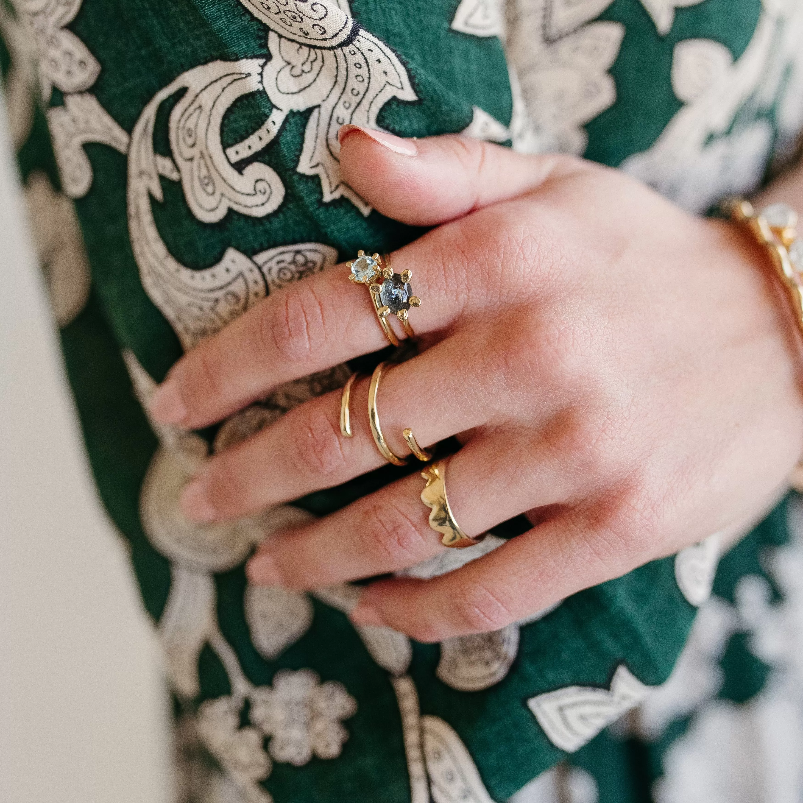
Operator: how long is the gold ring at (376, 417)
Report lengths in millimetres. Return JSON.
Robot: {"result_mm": 19}
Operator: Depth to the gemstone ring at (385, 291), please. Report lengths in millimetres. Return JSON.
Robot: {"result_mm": 170}
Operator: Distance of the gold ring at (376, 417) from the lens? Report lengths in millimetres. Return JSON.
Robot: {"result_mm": 176}
